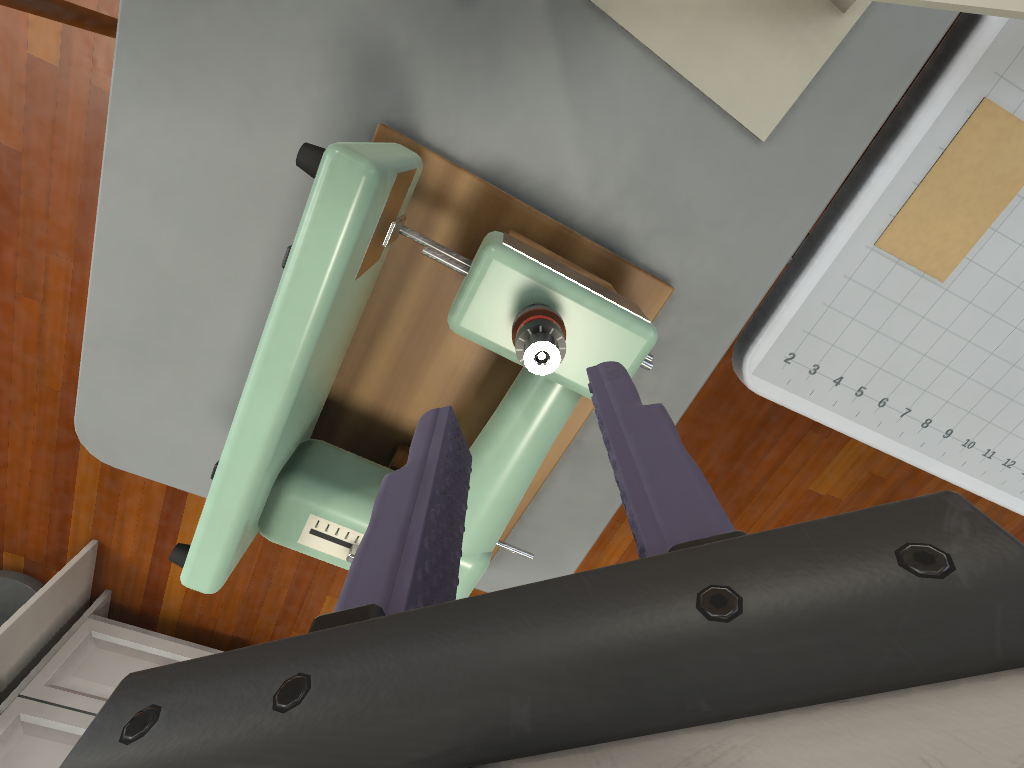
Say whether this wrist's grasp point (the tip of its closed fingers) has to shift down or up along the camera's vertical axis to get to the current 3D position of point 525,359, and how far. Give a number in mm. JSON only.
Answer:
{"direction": "up", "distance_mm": 22}

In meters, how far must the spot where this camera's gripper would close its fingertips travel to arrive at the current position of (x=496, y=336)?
0.164

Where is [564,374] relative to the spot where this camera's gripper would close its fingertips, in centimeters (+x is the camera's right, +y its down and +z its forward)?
(2.9, -1.5, 16.9)

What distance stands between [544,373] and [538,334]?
0.067ft

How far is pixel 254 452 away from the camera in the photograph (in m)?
0.297

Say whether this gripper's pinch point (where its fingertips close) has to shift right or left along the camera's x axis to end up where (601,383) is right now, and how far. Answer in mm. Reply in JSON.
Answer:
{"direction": "right", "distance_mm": 19}

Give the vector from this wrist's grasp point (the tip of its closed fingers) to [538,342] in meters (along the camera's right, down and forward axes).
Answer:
(0.009, -0.030, 0.103)

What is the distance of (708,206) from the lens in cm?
38.3

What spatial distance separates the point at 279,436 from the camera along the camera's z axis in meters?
0.299

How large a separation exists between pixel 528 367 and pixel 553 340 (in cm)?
1.9

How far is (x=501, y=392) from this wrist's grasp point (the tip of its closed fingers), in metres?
0.284

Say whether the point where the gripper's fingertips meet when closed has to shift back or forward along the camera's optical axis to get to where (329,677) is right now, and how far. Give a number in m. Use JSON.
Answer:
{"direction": "back", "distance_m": 0.091}

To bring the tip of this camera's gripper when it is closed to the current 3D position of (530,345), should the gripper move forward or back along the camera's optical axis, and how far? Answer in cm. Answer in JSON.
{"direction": "forward", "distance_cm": 10.4}

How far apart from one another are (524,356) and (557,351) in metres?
0.017

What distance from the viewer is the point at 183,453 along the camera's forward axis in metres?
0.477

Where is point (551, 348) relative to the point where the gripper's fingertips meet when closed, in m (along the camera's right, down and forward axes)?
(0.015, -0.027, 0.104)

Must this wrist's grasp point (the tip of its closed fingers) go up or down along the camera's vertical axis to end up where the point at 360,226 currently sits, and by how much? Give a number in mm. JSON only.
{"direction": "up", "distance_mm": 86}

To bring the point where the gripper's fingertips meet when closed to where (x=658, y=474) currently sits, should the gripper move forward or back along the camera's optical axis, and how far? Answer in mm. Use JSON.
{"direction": "back", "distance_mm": 58}

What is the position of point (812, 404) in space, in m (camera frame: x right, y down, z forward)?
(0.267, 0.018, 0.454)

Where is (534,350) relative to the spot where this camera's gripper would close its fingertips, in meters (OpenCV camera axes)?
(0.007, -0.026, 0.105)
